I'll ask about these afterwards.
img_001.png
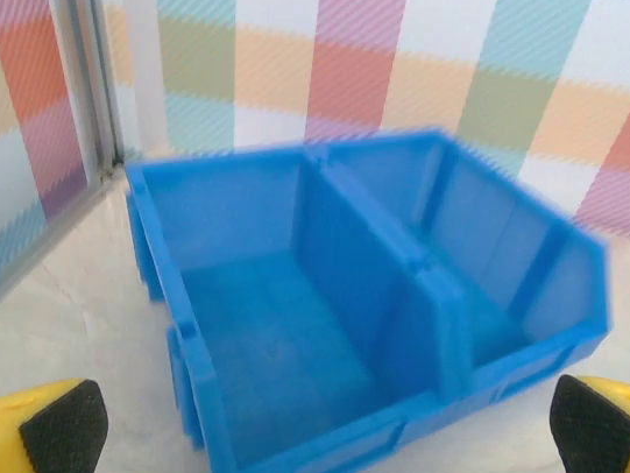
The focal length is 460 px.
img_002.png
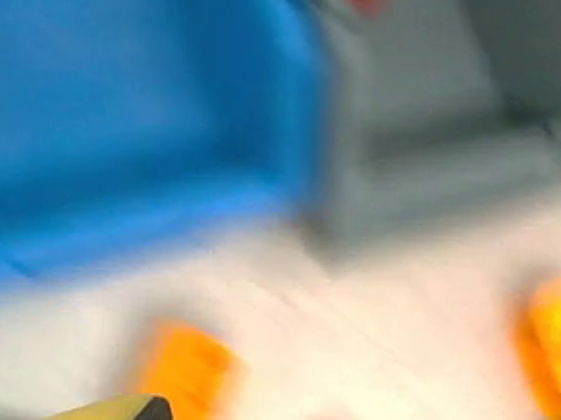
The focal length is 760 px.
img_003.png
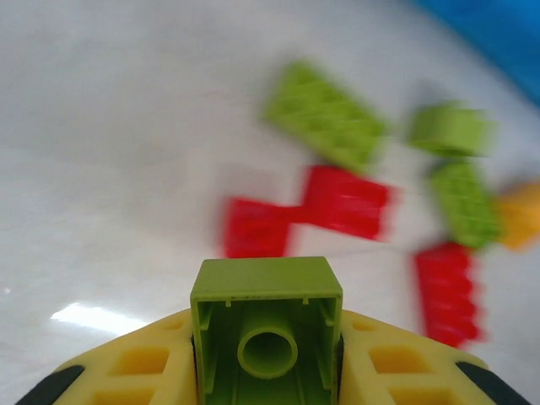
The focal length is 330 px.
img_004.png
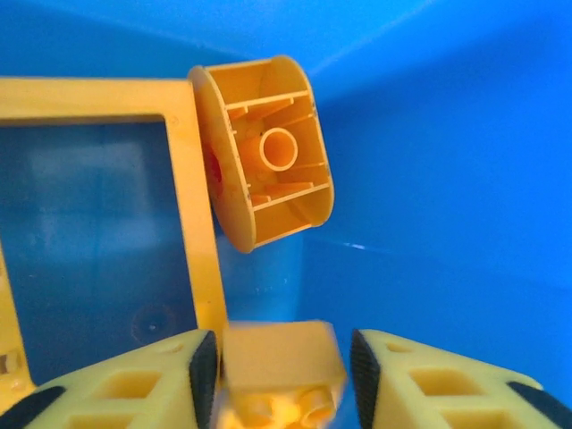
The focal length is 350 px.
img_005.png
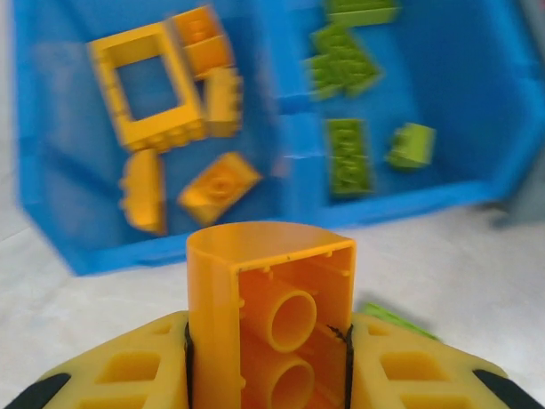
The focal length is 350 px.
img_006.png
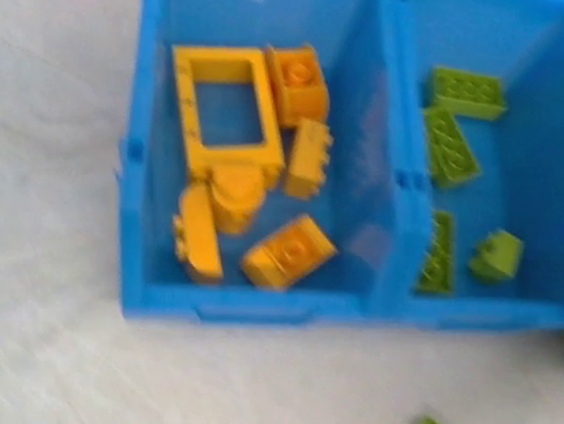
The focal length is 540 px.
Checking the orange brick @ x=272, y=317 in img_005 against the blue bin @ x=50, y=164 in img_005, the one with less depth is the orange brick.
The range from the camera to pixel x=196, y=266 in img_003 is 0.169 m.
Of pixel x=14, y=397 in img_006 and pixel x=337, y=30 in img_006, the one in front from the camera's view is pixel x=14, y=397 in img_006.
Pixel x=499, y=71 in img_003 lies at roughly 0.193 m from the camera.
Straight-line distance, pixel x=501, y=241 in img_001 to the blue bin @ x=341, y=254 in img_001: 0.153 m.
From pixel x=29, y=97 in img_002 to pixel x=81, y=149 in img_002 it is 0.033 m.
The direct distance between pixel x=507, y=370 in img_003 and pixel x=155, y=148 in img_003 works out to 0.300 m.
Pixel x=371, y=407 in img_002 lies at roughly 0.352 m from the camera.
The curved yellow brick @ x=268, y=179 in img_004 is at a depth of 0.123 m.
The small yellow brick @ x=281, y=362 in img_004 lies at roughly 0.087 m from the camera.
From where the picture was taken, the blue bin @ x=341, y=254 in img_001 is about 0.361 m away.
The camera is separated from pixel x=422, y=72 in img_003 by 0.199 m.
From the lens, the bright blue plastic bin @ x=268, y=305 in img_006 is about 0.309 m away.
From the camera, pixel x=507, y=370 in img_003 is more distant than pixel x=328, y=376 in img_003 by 0.176 m.
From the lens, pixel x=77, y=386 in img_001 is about 0.086 m away.
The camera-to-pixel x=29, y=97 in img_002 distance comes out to 0.355 m.
